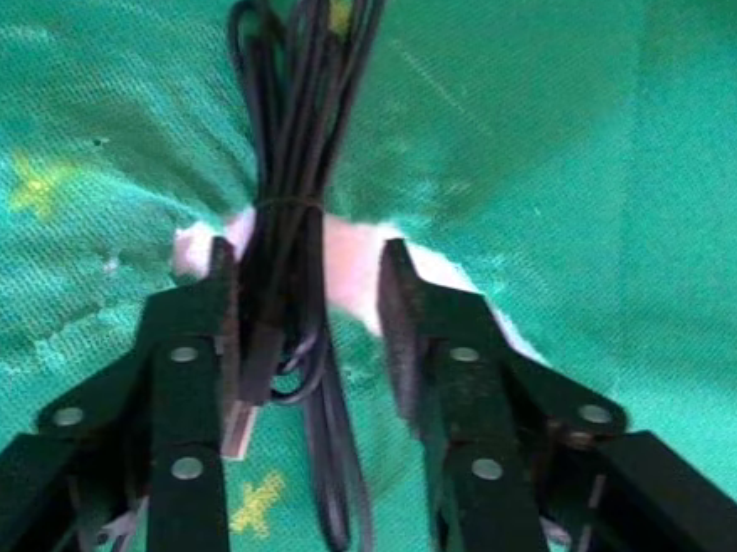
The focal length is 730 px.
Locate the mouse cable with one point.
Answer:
[299,140]

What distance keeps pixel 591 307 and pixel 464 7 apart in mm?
89

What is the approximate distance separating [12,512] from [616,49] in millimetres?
203

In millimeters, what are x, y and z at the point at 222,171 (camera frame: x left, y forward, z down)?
(35, 173, -25)

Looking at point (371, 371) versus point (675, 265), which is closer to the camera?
point (371, 371)

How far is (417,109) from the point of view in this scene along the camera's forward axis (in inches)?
7.68

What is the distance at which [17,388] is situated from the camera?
6.16 inches

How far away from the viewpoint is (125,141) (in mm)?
167

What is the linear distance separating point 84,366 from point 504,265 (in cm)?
11.1

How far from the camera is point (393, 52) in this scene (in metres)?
0.19

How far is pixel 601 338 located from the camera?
0.697ft

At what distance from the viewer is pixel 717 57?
0.23m

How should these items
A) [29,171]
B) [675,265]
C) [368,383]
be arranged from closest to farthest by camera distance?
[29,171] < [368,383] < [675,265]

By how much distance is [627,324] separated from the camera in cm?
21.6

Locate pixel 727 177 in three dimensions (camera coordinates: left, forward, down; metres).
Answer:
(-0.104, 0.232, -0.030)

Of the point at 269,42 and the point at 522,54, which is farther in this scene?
the point at 522,54

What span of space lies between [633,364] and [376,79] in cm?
10.6

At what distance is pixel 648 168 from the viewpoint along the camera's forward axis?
0.726 ft
